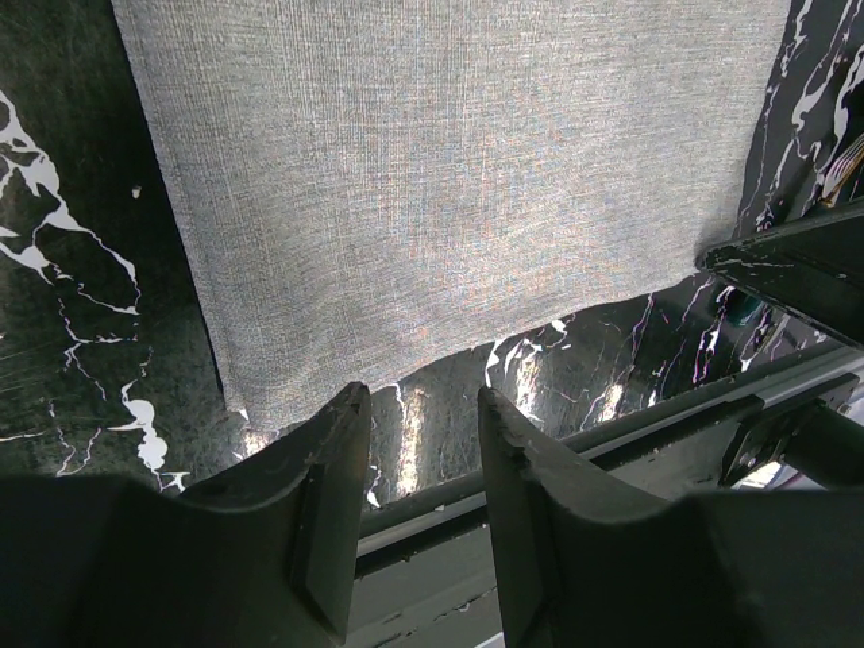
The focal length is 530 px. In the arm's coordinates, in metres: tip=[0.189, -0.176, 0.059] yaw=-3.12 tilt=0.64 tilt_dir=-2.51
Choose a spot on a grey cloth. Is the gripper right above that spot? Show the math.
Grey cloth: pixel (409, 182)
Spot straight below the gripper: (354, 322)
Gap right in the image ≈ 0.021 m
Gap up in the image ≈ 0.048 m
Image right, in the arm's axes = (cos(yaw), sin(yaw)) = (cos(-3.12), sin(-3.12)) = (-1.000, -0.022)
Image up, in the arm's axes = (-sin(yaw), cos(yaw)) = (0.022, -1.000)
Move = gap right × image right + gap up × image up = 0.021 × (-1.000, -0.022) + 0.048 × (0.022, -1.000) = (-0.020, -0.048) m
New position = tip + move = (0.189, -0.176) + (-0.020, -0.048) = (0.169, -0.224) m
Length of the move = √((-0.020)² + (-0.048)²) = 0.052 m
Lined up (within 0.02 m)? 0.052 ≥ 0.02, so no
